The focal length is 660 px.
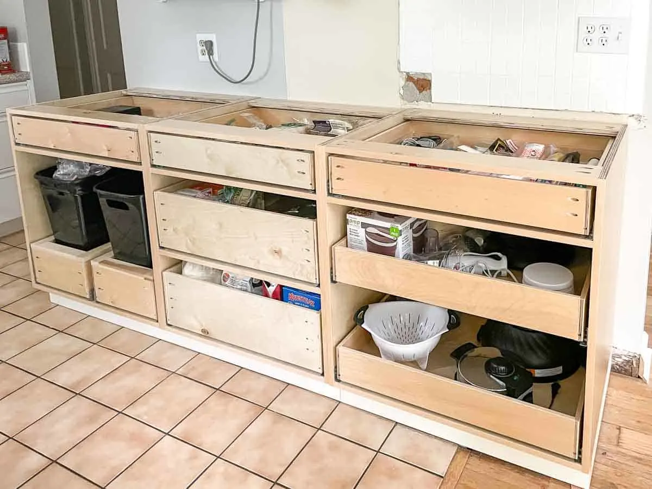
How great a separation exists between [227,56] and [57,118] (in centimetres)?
70

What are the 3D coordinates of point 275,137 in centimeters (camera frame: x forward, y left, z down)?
(195, 15, -32)

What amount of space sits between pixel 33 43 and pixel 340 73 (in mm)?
2023

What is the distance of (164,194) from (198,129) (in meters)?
0.28

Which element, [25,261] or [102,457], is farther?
[25,261]

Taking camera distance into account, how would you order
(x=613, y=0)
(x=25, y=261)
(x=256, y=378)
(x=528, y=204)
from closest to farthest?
(x=528, y=204)
(x=613, y=0)
(x=256, y=378)
(x=25, y=261)

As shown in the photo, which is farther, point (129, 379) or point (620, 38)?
point (129, 379)

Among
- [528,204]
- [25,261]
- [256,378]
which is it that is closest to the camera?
[528,204]

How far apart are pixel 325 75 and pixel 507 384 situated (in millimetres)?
1283

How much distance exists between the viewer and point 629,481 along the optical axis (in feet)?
5.59

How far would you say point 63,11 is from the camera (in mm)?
3928

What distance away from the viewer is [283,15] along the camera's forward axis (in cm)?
246

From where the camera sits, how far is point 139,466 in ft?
5.97

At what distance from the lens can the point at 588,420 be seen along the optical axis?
1.60 meters

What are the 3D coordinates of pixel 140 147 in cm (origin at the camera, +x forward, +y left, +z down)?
(223, 63, -33)

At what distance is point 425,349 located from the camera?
6.25 ft

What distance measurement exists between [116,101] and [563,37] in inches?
72.1

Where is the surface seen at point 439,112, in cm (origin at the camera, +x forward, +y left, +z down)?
(218, -37, -43)

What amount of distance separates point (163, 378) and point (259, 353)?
13.5 inches

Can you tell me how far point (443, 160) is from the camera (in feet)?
5.40

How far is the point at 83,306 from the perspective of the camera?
106 inches

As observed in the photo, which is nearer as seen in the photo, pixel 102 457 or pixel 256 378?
pixel 102 457

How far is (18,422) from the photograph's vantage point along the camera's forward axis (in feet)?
6.64
